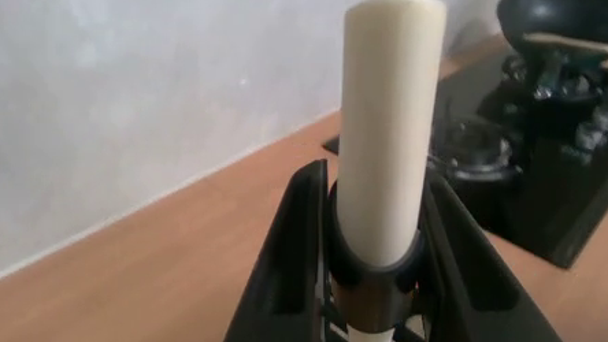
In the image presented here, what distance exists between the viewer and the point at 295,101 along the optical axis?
79.2 centimetres

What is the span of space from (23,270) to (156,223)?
162mm

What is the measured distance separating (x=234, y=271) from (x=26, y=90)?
1.010ft

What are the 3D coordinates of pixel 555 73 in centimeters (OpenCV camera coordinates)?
(44.7, -17.5, 76.5)

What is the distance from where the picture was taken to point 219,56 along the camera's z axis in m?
0.665

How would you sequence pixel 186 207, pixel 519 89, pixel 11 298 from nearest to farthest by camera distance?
pixel 11 298, pixel 186 207, pixel 519 89

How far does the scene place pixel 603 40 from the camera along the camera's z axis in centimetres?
87.3

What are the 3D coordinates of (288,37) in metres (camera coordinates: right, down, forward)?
(-0.022, -0.211, 0.722)

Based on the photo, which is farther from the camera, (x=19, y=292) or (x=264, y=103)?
(x=264, y=103)

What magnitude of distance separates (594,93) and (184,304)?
0.804 meters

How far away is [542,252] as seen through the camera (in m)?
0.529

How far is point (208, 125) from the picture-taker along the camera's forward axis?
702 millimetres

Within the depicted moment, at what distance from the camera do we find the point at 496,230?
0.551 meters

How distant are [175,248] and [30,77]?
0.829 feet

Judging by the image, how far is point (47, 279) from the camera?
21.34 inches

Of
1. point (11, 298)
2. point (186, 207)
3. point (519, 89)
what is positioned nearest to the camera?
point (11, 298)

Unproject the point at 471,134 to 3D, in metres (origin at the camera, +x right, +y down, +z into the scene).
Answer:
(0.273, -0.059, 0.706)

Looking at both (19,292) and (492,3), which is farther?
(492,3)

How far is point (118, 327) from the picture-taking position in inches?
18.95

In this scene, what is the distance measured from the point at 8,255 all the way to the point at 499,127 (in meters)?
0.743

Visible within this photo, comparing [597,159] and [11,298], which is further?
[597,159]

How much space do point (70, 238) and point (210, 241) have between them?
0.638 ft

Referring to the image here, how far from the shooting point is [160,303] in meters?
0.509
